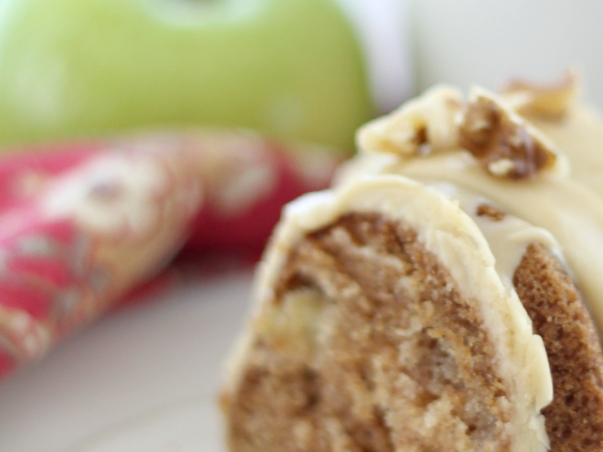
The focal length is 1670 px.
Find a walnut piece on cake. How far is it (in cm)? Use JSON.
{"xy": [505, 139], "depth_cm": 25.6}
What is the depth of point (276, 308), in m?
0.279
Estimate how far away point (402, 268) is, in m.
0.257
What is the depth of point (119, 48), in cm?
38.8
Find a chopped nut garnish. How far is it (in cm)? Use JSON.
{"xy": [415, 125], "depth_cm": 26.6}
